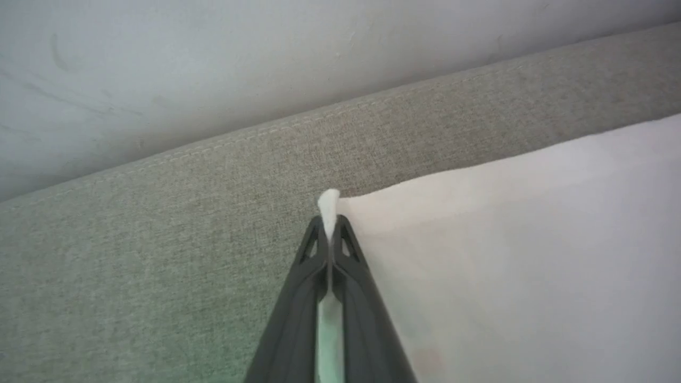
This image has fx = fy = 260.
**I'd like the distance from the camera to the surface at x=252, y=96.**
About 23.2cm.

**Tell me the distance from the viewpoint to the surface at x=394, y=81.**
It's 24.6cm away.

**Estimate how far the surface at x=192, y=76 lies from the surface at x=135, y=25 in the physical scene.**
My estimate is 5.1cm.

